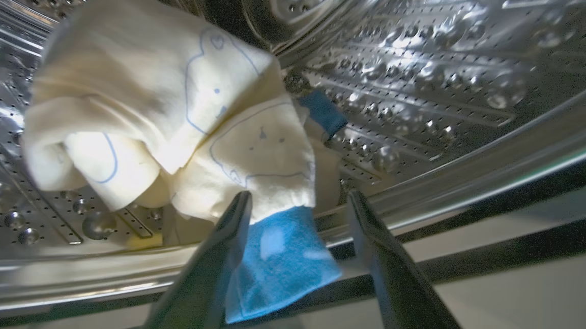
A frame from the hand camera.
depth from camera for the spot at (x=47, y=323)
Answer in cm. 12.6 cm.
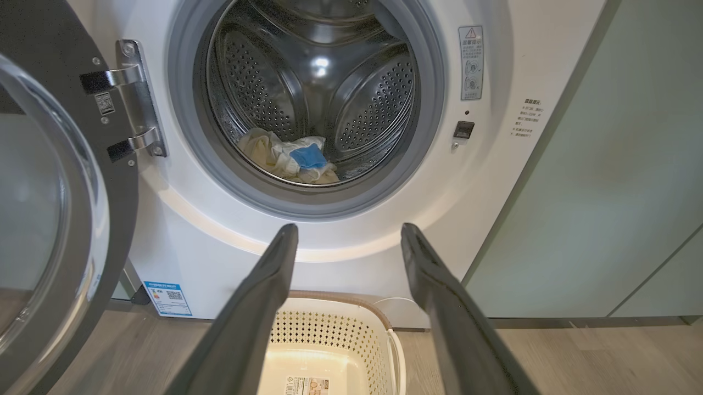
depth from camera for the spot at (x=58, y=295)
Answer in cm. 21.6 cm.
